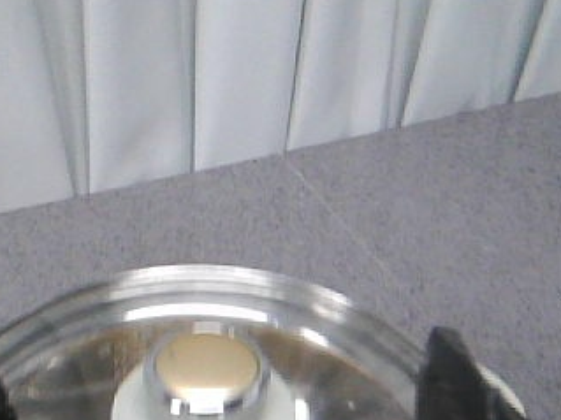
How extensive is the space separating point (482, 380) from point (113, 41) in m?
0.570

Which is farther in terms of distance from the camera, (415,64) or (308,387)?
(415,64)

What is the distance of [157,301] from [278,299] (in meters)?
0.059

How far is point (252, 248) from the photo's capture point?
67.4cm

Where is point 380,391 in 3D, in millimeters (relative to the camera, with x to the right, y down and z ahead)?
(46, 84, 399)

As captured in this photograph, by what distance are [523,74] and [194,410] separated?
0.687 m

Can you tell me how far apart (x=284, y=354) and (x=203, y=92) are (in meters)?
0.340

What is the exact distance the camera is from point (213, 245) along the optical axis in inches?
26.53

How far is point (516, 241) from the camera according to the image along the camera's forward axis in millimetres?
707

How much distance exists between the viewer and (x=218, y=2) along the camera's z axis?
0.662 meters

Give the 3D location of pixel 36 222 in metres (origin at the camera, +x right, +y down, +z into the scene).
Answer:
(-0.194, 0.010, 0.677)

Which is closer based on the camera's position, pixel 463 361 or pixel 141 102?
pixel 463 361

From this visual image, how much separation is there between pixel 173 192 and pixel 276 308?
1.070 ft

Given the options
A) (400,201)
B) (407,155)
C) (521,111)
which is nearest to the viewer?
(400,201)

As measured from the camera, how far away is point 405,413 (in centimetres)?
38.5

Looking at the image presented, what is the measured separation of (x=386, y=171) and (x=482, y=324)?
202 millimetres

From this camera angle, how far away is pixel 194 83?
2.320ft

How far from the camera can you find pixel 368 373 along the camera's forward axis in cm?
40.3

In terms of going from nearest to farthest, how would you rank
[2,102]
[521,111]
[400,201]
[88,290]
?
1. [88,290]
2. [2,102]
3. [400,201]
4. [521,111]

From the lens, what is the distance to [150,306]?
0.414 meters

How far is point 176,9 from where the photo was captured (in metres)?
0.650

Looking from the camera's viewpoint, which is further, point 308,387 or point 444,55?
point 444,55

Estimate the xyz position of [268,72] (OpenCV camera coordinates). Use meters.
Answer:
(-0.011, -0.115, 0.729)
